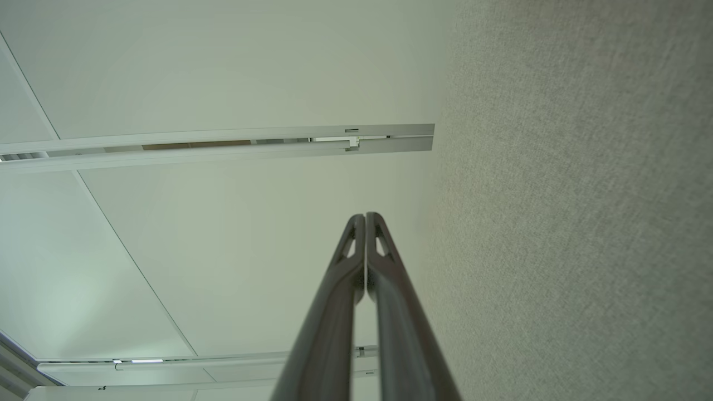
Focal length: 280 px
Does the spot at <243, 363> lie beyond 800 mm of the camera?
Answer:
Yes
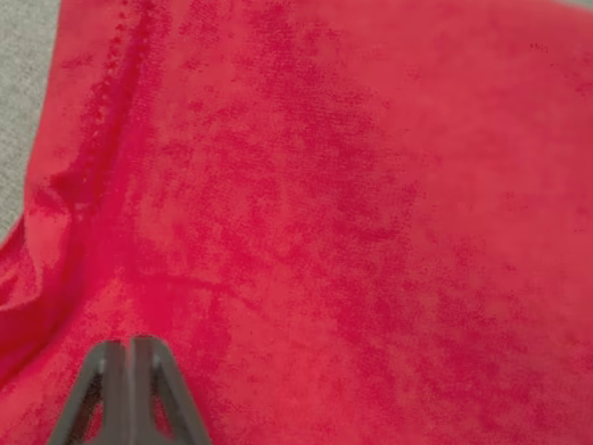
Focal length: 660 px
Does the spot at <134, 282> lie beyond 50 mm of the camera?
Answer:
Yes
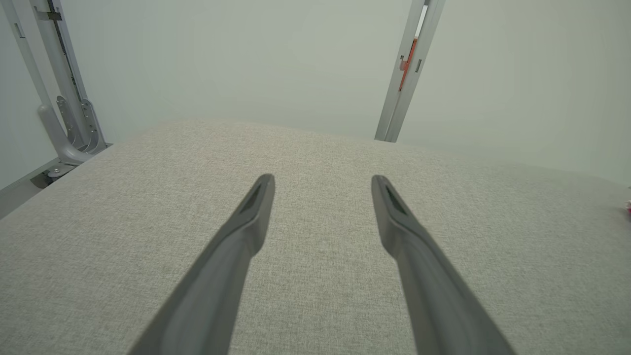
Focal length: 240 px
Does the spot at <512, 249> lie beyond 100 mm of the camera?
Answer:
Yes
